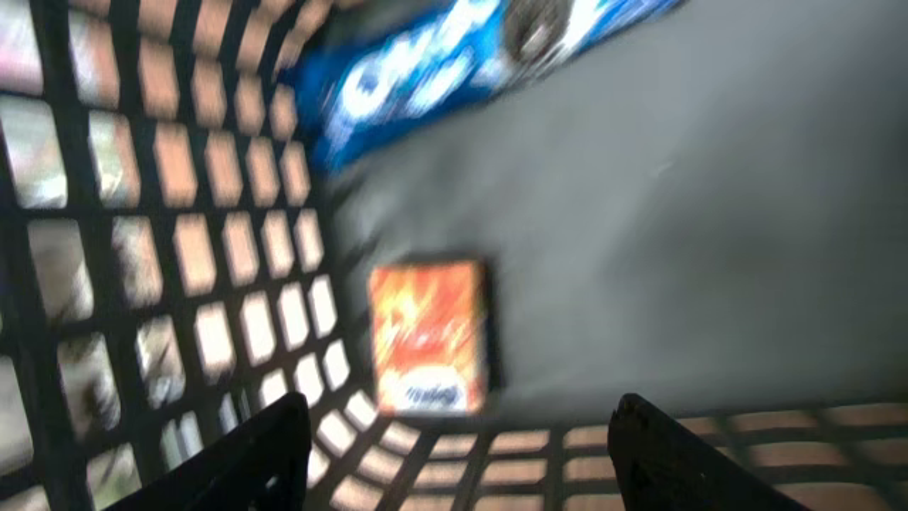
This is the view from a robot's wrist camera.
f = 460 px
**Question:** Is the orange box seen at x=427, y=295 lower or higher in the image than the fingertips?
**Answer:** In the image, the orange box seen at x=427, y=295 appears higher than the fingertips.

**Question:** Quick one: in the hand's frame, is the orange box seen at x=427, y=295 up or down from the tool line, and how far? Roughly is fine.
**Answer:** The gripper should go 47 mm down.

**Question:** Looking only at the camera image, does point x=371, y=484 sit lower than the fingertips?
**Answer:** Yes.

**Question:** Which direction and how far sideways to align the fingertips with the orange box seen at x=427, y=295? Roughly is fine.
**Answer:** About 14 mm left, I think.

